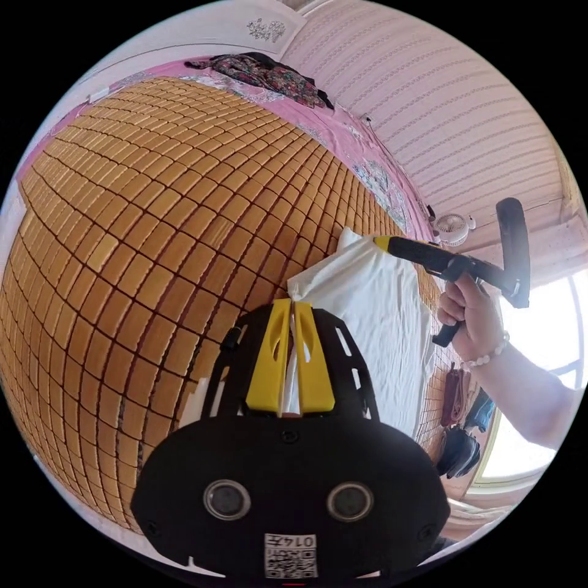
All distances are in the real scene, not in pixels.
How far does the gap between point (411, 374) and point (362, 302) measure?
0.370 m

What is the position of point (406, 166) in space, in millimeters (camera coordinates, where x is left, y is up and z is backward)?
(-1260, 1526, -1359)

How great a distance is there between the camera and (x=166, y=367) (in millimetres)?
160

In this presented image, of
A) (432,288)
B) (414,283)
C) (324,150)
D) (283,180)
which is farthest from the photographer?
(432,288)

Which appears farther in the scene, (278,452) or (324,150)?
(324,150)

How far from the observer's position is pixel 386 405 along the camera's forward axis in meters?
0.376

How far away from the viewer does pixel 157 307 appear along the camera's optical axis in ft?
0.546

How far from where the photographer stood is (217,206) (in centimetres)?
23.0

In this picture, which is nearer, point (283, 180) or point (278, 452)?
point (278, 452)

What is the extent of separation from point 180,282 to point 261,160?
30.7 centimetres

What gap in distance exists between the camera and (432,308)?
2.362ft

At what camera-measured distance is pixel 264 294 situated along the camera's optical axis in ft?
0.820

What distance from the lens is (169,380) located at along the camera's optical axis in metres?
0.158

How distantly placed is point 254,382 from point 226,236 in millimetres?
226

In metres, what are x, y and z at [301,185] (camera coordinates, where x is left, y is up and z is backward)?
(-0.013, 0.262, -0.343)

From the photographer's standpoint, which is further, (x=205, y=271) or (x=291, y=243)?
(x=291, y=243)

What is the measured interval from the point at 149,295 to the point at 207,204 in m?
0.159

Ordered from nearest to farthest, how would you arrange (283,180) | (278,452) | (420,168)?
(278,452), (283,180), (420,168)

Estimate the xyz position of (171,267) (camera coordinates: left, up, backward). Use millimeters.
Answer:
(159, 43, -184)

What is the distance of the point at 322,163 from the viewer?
42.0cm

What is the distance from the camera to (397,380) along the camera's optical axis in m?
0.423

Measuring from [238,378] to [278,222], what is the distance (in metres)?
0.281

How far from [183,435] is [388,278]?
538 millimetres
